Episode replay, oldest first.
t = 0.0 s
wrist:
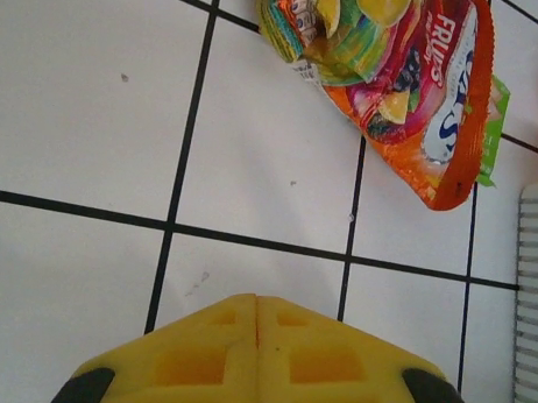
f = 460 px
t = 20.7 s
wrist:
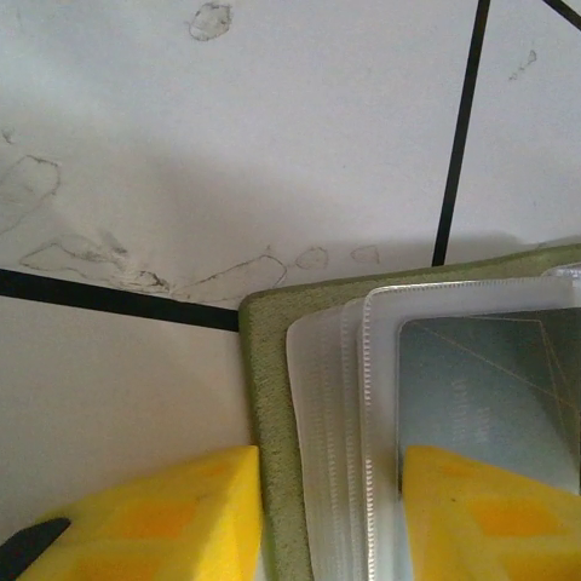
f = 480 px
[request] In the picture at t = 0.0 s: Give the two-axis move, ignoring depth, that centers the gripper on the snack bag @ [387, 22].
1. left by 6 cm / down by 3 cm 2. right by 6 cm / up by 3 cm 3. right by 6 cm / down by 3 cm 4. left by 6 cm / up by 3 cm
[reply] 2
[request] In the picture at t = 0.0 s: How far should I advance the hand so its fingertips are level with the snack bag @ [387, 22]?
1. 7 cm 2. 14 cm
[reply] 2
